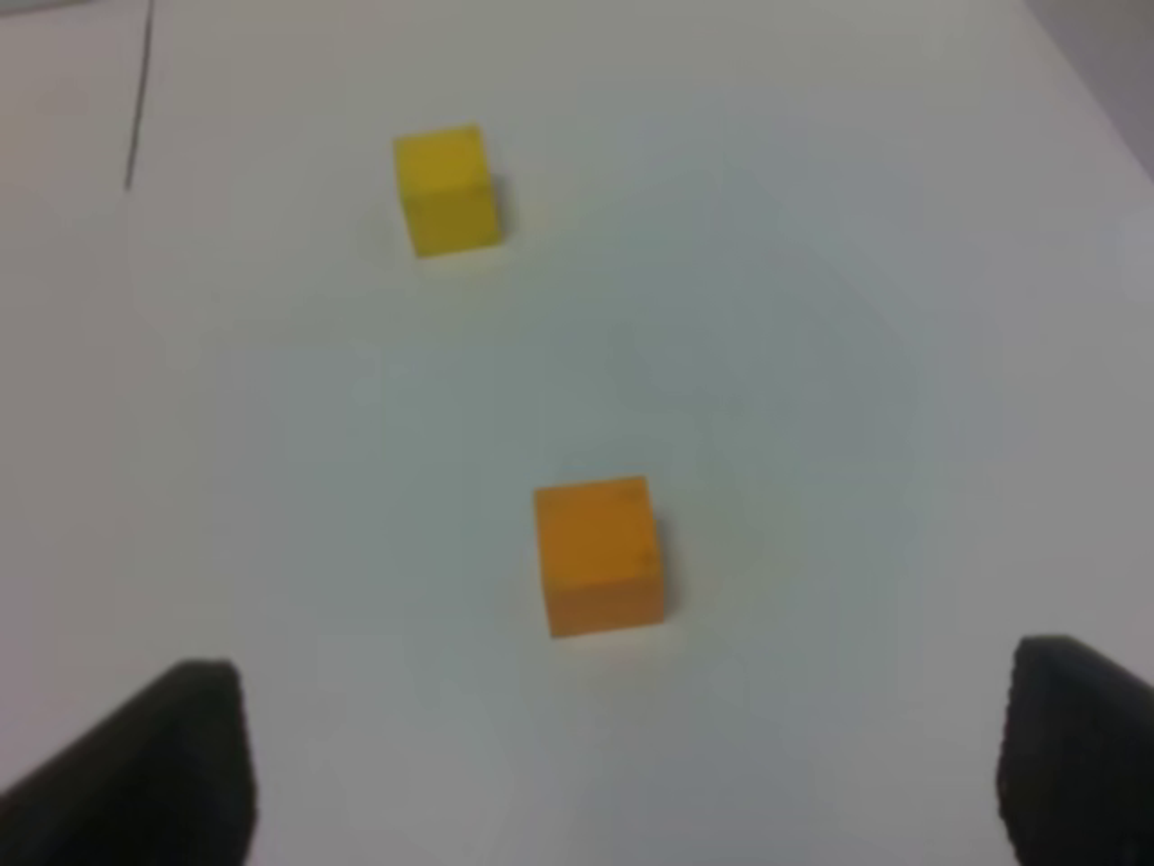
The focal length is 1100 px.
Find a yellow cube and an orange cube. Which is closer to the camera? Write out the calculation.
Yellow cube: pixel (446, 190), depth ≈ 42.0 cm
Orange cube: pixel (599, 554), depth ≈ 32.3 cm
Compare the depths: 32.3 < 42.0
Closer: orange cube
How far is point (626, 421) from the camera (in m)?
0.390
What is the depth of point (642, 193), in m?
0.461
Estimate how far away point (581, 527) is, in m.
0.328
